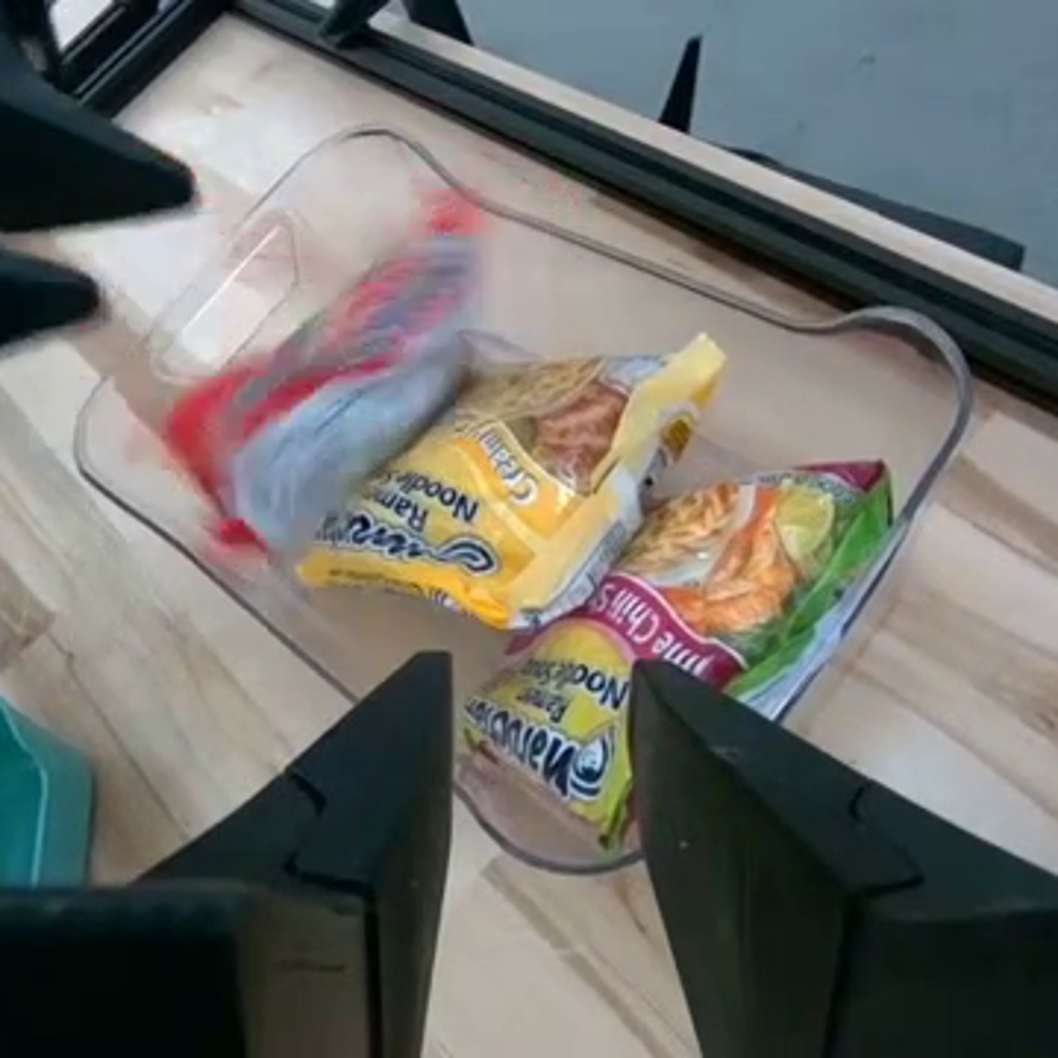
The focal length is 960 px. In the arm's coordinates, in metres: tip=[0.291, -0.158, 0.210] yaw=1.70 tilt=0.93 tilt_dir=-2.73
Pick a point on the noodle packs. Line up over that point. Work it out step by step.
Noodle packs: pixel (501, 483)
Going straight down, the gripper lands at: (744, 930)
Error right in the image ≈ -0.047 m
Error up in the image ≈ 0.121 m
Image right, in the arm's axes = (cos(yaw), sin(yaw)) = (cos(1.70), sin(1.70)) = (-0.129, 0.992)
Image up, in the arm's axes = (-sin(yaw), cos(yaw)) = (-0.992, -0.129)
Move = error right × image right + error up × image up = -0.047 × (-0.129, 0.992) + 0.121 × (-0.992, -0.129) = (-0.114, -0.062) m
Target = tip + move = (0.291, -0.158) + (-0.114, -0.062) = (0.177, -0.220) m
Length of the move = √((-0.114)² + (-0.062)²) = 0.130 m
Lined up before moving (within 0.02 m)? 0.130 ≥ 0.02, so no
